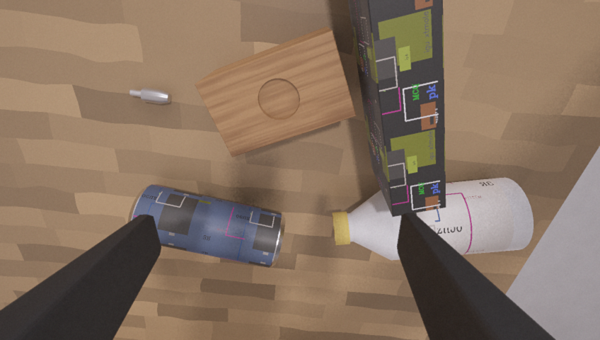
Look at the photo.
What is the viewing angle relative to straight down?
28 deg
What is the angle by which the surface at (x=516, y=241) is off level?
7 deg
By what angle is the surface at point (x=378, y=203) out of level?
82 deg
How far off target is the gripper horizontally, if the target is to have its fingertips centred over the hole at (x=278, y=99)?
1.8 centimeters
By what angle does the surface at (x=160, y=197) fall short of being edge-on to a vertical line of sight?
13 deg
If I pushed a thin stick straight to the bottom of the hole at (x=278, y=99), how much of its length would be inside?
0.4 centimeters
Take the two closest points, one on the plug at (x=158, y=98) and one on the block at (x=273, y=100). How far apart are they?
4.3 centimeters
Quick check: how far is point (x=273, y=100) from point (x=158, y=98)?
10.5 centimeters
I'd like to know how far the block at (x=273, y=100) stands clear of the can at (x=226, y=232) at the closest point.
6.5 centimeters
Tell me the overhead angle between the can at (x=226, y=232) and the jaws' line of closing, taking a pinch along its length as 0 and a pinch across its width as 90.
16 deg
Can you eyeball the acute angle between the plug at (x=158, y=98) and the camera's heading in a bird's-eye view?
83 deg
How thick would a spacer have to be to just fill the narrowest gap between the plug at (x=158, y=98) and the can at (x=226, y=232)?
7.6 centimeters
